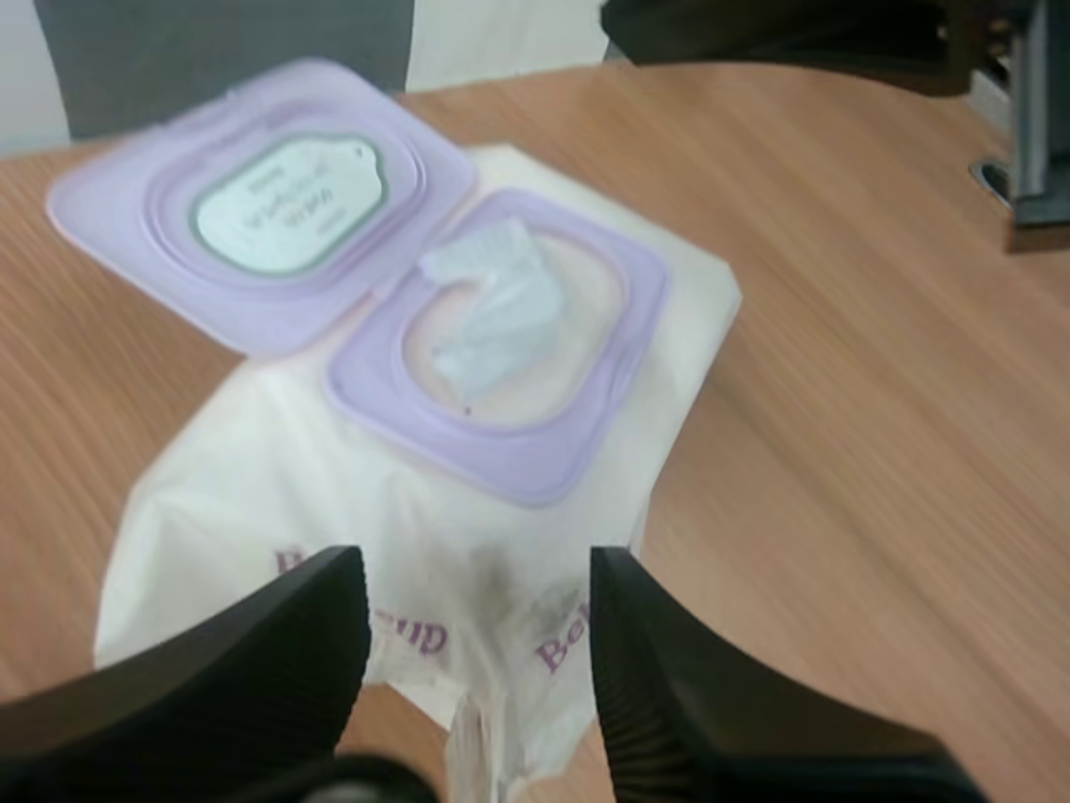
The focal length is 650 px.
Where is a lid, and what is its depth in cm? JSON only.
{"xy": [258, 213], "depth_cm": 17.3}
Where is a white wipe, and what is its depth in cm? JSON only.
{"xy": [510, 330], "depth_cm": 17.4}
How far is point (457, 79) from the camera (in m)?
0.354
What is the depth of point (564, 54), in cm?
39.5
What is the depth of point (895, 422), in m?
0.333
